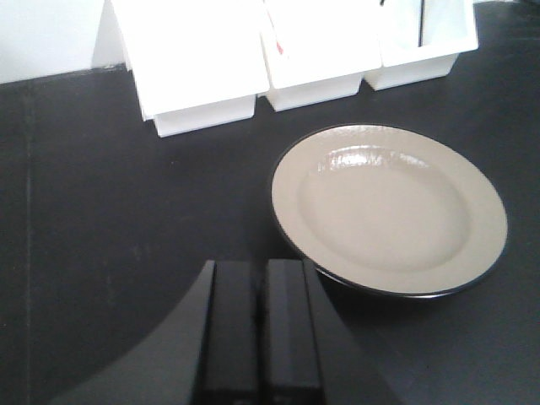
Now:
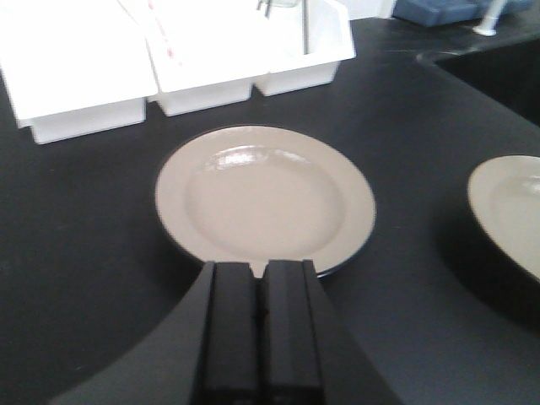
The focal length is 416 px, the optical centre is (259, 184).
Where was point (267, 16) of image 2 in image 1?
[381, 4]
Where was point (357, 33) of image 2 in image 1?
[480, 19]
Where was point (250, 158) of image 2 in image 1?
[363, 159]
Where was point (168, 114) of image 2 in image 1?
[276, 109]
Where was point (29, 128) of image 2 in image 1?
[152, 121]
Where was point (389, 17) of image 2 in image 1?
[513, 1]
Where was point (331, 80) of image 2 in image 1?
[447, 73]
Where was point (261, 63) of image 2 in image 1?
[375, 57]
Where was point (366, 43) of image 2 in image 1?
[488, 30]
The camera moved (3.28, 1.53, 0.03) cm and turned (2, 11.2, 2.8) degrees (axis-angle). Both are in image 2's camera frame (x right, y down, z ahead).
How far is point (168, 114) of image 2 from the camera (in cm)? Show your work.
In image 1: (276, 109)
Lens distortion: small
Corrected for the turn = (276, 109) rotated by (-2, -11.2, -2.8) degrees = (191, 124)
Disparity in x = 191 − 168 = 23 px
Pixels from centre = 191 − 259 = -68 px
Depth = (focal length × move right − pixels from centre × move ahead) ÷ disparity = (416 × 3.28 − (-68) × 0.03) ÷ 23 = (1364.48 − (-2.04)) ÷ 23 = 1366.52 ÷ 23 = 59.4 cm
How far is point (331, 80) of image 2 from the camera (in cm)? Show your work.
In image 1: (447, 73)
Lens distortion: small
Corrected for the turn = (447, 73) rotated by (-2, -11.2, -2.8) degrees = (350, 88)
Disparity in x = 350 − 331 = 19 px
Pixels from centre = 350 − 259 = 91 px
Depth = (focal length × move right − pixels from centre × move ahead) ÷ disparity = (416 × 3.28 − 91 × 0.03) ÷ 19 = (1364.48 − 2.73) ÷ 19 = 1361.75 ÷ 19 = 71.7 cm
